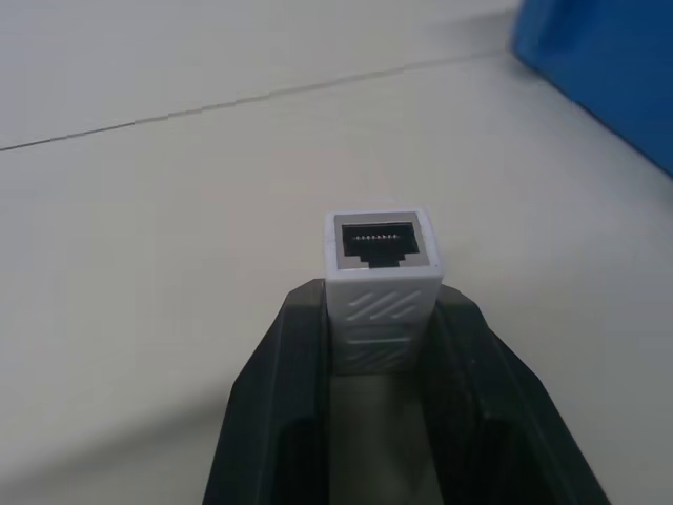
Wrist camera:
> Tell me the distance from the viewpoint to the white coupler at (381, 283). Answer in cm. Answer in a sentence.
Looking through the camera, the white coupler at (381, 283) is about 7.0 cm away.
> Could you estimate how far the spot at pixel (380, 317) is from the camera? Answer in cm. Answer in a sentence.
The z-distance from the camera to the spot at pixel (380, 317) is 7.5 cm.
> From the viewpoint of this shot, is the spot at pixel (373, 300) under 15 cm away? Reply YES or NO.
YES
